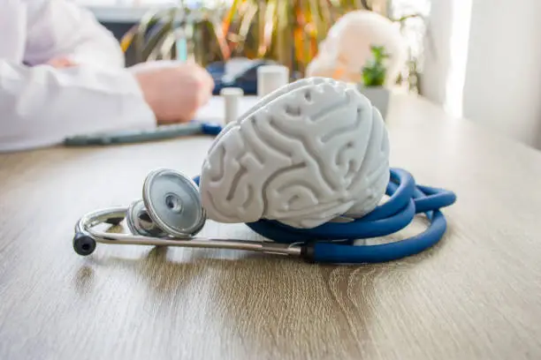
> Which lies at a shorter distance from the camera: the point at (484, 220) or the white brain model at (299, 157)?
The white brain model at (299, 157), it seems.
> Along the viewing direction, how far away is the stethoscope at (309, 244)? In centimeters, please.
I'd say 67.4 cm.
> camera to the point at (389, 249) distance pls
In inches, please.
It's about 26.6 in away.
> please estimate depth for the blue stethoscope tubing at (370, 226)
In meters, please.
It's about 0.683 m away.
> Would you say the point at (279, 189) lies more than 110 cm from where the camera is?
no
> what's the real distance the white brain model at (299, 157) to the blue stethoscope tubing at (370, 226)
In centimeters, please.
7.6 cm or so.
